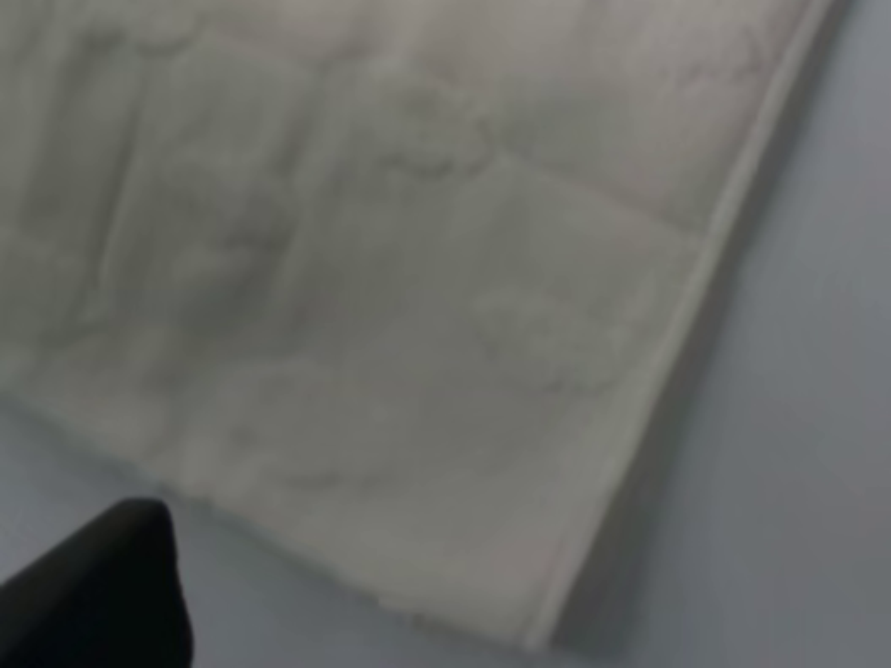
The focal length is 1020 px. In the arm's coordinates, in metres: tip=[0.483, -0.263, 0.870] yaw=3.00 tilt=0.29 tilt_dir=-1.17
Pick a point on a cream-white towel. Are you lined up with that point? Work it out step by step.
Cream-white towel: pixel (381, 142)
Spot straight below the gripper: (641, 305)
Gap right in the image: about -0.070 m
Gap up in the image: about 0.043 m
Image right, in the arm's axes = (cos(yaw), sin(yaw)) = (cos(3.00), sin(3.00)) = (-0.990, 0.141)
Image up, in the arm's axes = (-sin(yaw), cos(yaw)) = (-0.141, -0.990)
Move = gap right * image right + gap up * image up = -0.070 * (-0.990, 0.141) + 0.043 * (-0.141, -0.990) = (0.063, -0.052) m
New position = tip + move = (0.483, -0.263) + (0.063, -0.052) = (0.546, -0.315) m
Length of the move = sqrt(0.063^2 + (-0.052)^2) = 0.082 m
Lined up (within 0.02 m)? 0.082 >= 0.02, so no
